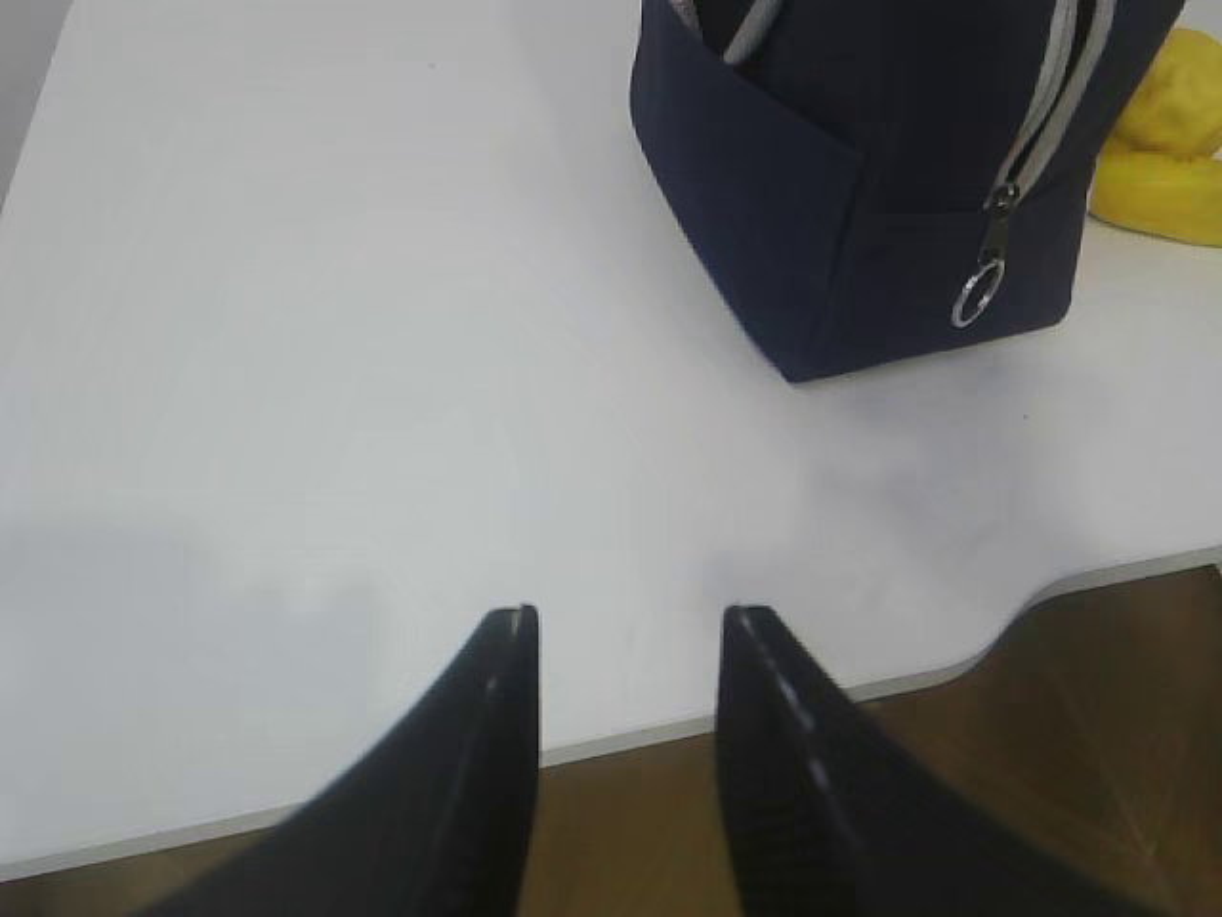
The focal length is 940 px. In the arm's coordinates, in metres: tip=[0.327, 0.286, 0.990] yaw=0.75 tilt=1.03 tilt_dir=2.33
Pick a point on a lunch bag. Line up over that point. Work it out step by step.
Lunch bag: at (898, 172)
Going straight down, the gripper lands: below the picture
Gap right in the picture ≈ 0.098 m
Gap up in the picture ≈ 0.231 m
Picture right, in the arm's axes = (cos(yaw), sin(yaw)) = (cos(0.75), sin(0.75)) = (0.732, 0.682)
Picture up, in the arm's axes = (-sin(yaw), cos(yaw)) = (-0.682, 0.732)
Move = gap right * picture right + gap up * picture up = 0.098 * (0.732, 0.682) + 0.231 * (-0.682, 0.732) = (-0.086, 0.236) m
Target = tip + move = (0.327, 0.286) + (-0.086, 0.236) = (0.241, 0.522) m
Distance to move = sqrt((-0.086)^2 + 0.236^2) = 0.251 m
Lined up before moving (within 0.02 m)? 0.251 >= 0.02, so no
